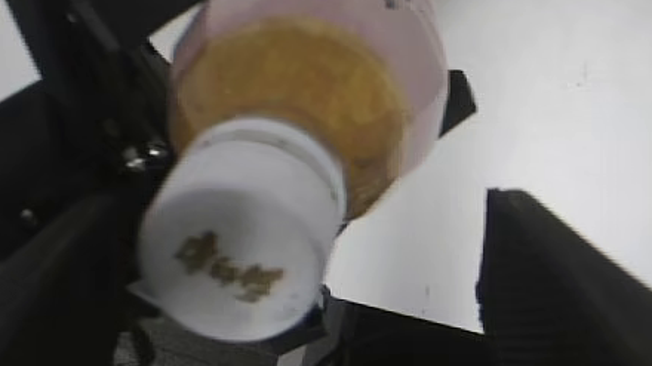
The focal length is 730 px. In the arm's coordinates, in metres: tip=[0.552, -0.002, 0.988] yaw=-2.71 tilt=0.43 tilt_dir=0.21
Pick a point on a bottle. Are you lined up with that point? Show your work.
Bottle: at (311, 71)
Where the gripper would land: (303, 242)
Error right in the picture: about -0.012 m
Error up in the picture: about 0.019 m
Picture right, in the arm's axes = (cos(yaw), sin(yaw)) = (cos(-2.71), sin(-2.71)) = (-0.908, -0.418)
Picture up, in the arm's axes = (-sin(yaw), cos(yaw)) = (0.418, -0.908)
Move = error right * picture right + error up * picture up = -0.012 * (-0.908, -0.418) + 0.019 * (0.418, -0.908) = (0.019, -0.012) m
New position = tip + move = (0.552, -0.002) + (0.019, -0.012) = (0.571, -0.014) m
Length of the move = sqrt(0.019^2 + (-0.012)^2) = 0.022 m
Lined up (within 0.02 m)? 0.022 >= 0.02, so no
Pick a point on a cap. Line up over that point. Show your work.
Cap: at (239, 228)
Where the gripper would land: (303, 242)
Error right in the picture: about -0.010 m
Error up in the picture: about 0.003 m
Picture right, in the arm's axes = (cos(yaw), sin(yaw)) = (cos(-2.71), sin(-2.71)) = (-0.908, -0.418)
Picture up, in the arm's axes = (-sin(yaw), cos(yaw)) = (0.418, -0.908)
Move = error right * picture right + error up * picture up = -0.010 * (-0.908, -0.418) + 0.003 * (0.418, -0.908) = (0.010, 0.001) m
New position = tip + move = (0.552, -0.002) + (0.010, 0.001) = (0.562, -0.001) m
Length of the move = sqrt(0.010^2 + 0.001^2) = 0.010 m
Lined up to begin with (within 0.02 m)? 0.010 < 0.02, so yes
